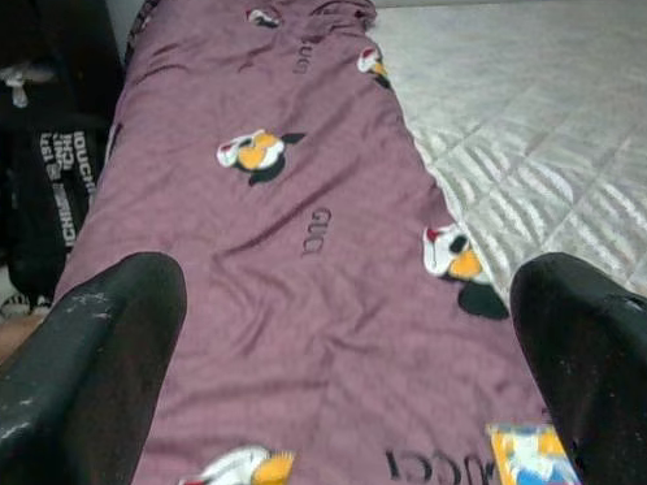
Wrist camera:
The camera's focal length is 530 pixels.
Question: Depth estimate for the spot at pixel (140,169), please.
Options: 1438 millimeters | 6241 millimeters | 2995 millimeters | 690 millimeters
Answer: 690 millimeters

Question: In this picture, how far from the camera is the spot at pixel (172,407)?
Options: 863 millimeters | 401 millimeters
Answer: 401 millimeters

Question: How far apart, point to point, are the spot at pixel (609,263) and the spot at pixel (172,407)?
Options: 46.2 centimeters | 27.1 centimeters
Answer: 46.2 centimeters

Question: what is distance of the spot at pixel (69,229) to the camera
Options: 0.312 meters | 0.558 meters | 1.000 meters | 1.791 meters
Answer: 1.000 meters

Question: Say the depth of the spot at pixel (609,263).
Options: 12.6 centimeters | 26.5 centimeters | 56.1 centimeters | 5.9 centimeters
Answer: 56.1 centimeters

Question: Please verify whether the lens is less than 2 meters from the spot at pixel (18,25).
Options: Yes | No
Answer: Yes

